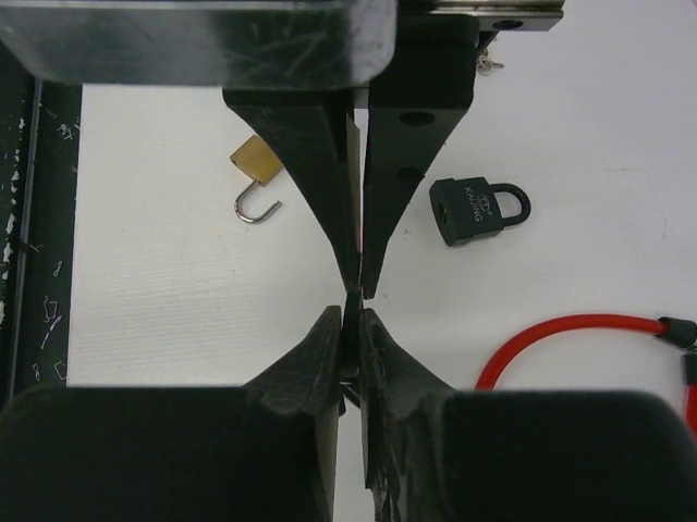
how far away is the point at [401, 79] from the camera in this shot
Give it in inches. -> 3.4in.
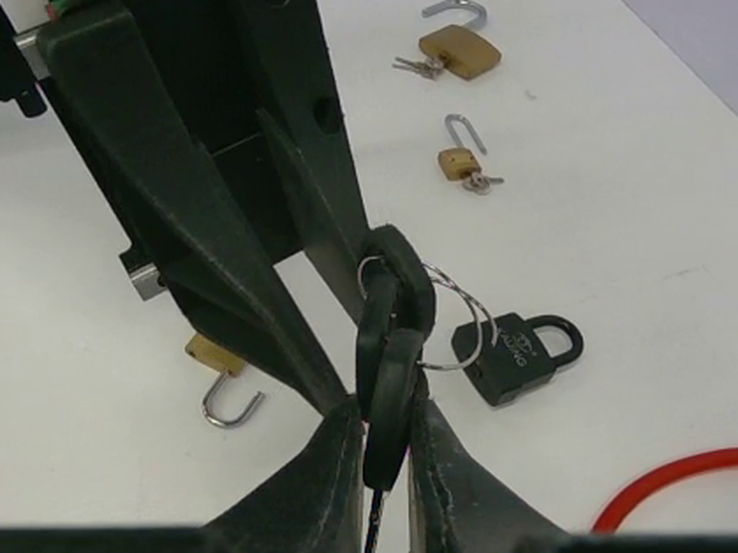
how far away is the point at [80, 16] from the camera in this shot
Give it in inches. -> 6.4in.
